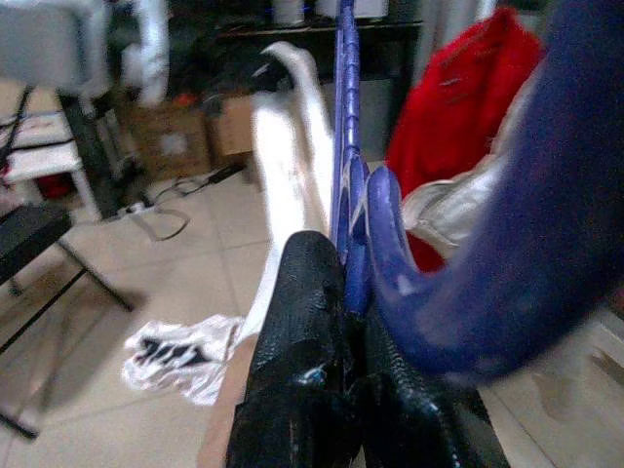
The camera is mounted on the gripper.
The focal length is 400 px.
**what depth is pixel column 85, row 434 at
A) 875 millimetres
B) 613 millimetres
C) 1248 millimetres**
A)

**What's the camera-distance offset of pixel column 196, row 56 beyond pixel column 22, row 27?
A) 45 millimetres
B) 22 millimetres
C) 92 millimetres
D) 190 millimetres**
A)

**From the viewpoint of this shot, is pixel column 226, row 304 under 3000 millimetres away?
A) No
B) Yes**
B)

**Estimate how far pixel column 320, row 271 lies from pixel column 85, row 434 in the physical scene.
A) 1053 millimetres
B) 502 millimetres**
A)

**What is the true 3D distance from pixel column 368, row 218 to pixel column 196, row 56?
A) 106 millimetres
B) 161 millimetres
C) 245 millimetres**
C)

